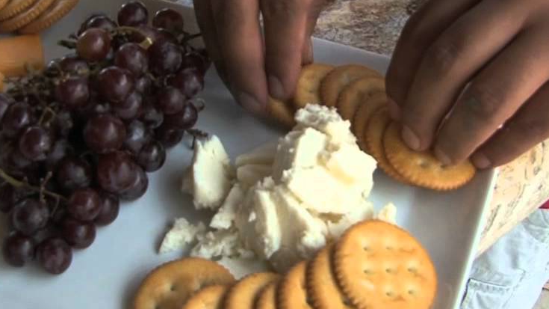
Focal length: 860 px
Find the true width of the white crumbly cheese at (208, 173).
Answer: 2.3 centimeters
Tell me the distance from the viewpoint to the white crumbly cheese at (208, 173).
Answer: 41.5 centimeters
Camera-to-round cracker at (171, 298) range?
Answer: 37.3 centimeters
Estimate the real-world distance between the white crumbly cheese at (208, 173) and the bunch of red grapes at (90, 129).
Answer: 6.0 centimeters
